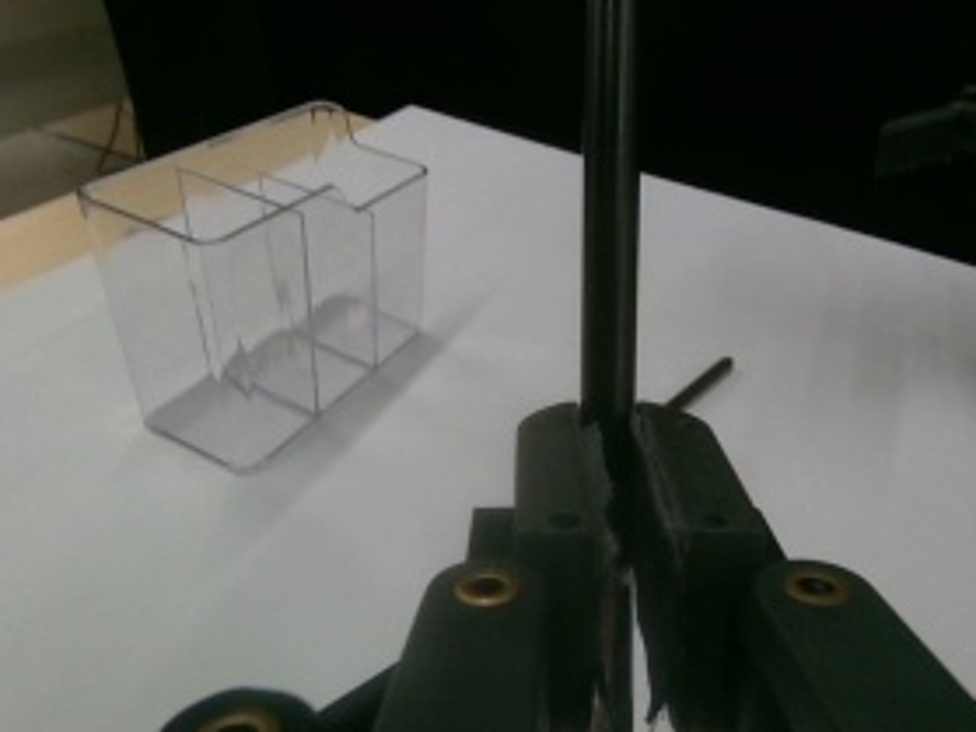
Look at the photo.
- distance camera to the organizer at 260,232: 25 centimeters
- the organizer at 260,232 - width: 13 centimeters
